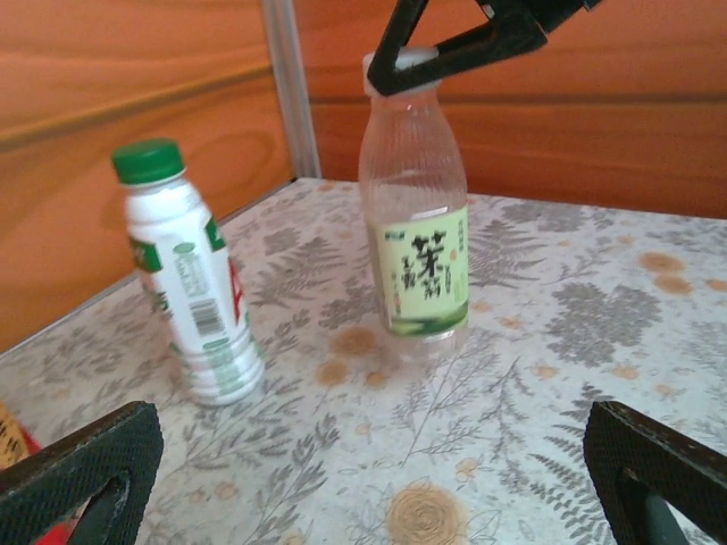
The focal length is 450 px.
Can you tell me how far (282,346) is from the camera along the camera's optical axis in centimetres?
40.6

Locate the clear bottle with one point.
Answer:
(415, 217)

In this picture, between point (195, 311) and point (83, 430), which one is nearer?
point (83, 430)

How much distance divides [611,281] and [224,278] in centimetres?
36.3

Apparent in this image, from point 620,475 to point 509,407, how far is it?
0.252 metres

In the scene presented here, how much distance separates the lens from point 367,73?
0.718 ft

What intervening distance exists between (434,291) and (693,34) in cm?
46.4

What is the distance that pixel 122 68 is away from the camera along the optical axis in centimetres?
54.1

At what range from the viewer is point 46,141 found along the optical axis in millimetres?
485

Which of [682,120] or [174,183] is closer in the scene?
[174,183]

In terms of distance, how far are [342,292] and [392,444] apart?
198mm

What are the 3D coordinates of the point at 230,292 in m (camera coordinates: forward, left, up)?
(0.318, 0.096, -0.015)

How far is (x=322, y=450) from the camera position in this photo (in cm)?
30.7

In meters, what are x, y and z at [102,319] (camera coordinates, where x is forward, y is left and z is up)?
(0.480, 0.285, -0.052)

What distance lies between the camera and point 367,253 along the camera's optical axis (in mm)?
536

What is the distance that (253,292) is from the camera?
0.492 meters

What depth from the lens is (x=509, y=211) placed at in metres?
0.588

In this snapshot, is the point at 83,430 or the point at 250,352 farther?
the point at 250,352
